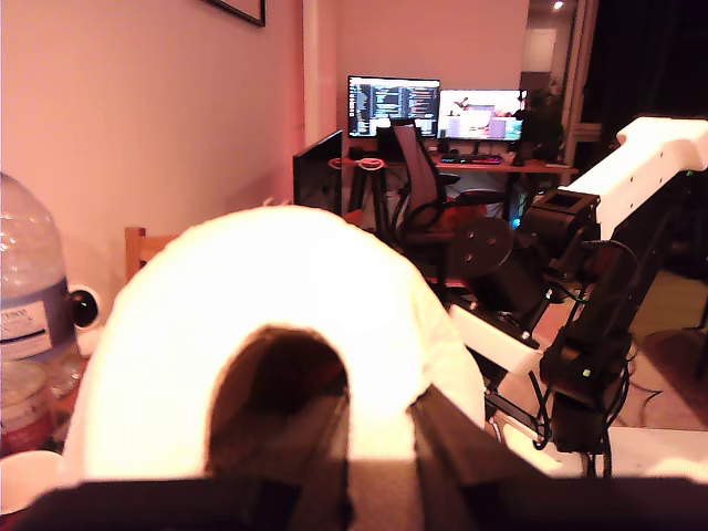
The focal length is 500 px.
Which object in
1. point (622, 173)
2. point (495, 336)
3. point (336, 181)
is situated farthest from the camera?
point (336, 181)

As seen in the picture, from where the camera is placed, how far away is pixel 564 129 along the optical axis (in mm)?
3808

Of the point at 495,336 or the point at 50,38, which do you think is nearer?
the point at 495,336

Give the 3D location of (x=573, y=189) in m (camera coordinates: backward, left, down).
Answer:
(-0.500, -0.211, -0.082)

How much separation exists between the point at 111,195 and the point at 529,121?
3379mm

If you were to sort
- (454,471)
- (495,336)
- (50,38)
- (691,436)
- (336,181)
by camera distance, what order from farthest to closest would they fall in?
(336,181)
(50,38)
(691,436)
(495,336)
(454,471)

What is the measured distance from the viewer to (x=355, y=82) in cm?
339.6

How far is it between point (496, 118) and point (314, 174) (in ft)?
7.03

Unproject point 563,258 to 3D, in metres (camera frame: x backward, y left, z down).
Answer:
(-0.449, -0.181, -0.012)

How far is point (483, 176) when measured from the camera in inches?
144.69

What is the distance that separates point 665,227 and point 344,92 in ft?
10.13

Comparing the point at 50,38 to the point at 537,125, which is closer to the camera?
the point at 50,38

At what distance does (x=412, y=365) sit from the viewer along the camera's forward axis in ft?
0.34

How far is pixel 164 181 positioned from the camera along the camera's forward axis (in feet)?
4.03

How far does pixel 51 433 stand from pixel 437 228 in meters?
2.81

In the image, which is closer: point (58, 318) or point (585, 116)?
point (58, 318)

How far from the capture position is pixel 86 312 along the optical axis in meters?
0.83

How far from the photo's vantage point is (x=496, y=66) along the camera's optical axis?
3.56 meters

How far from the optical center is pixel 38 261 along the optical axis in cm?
67.5

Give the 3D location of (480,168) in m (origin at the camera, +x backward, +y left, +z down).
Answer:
(-3.507, -0.834, -0.721)

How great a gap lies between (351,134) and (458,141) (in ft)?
2.69

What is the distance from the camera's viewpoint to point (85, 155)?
3.075 ft

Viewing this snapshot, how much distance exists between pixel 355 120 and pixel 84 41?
269.7 cm
